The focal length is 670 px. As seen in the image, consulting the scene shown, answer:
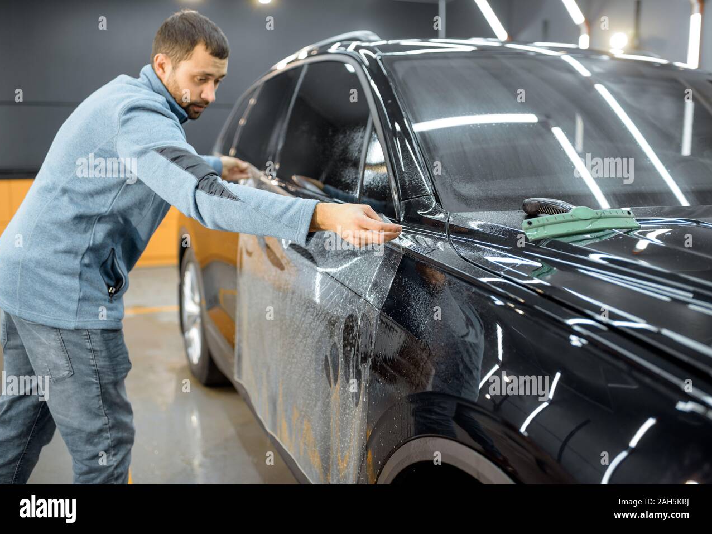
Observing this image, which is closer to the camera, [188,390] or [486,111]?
[486,111]

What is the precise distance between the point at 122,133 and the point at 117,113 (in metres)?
0.06

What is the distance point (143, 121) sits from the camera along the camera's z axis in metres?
1.52

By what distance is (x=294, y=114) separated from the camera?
2.42 metres

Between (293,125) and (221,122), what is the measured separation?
5831mm

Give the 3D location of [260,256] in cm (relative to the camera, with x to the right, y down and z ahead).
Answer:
(-31, -3, 216)

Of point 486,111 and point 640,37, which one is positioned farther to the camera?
point 640,37

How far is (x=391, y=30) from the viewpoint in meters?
8.28

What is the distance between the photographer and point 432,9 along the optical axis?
326 inches

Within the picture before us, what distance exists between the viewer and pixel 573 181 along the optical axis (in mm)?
1647

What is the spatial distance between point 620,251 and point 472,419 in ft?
1.36

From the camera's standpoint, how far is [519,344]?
1.06 m

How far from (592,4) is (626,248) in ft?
19.1

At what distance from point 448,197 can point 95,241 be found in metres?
0.86

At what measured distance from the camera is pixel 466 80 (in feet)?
6.13

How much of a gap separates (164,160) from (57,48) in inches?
272

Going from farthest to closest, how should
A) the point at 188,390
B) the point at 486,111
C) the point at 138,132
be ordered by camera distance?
the point at 188,390
the point at 486,111
the point at 138,132

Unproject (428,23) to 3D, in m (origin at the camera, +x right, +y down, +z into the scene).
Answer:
(0.89, -3.00, 8.28)

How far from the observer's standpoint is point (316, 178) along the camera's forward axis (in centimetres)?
207

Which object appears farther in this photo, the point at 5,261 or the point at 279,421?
the point at 279,421

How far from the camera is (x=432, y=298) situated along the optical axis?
1.29 m

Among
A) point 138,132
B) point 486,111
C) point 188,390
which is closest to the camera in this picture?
point 138,132

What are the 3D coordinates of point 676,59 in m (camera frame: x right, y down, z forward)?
(2.54, -1.65, 5.35)
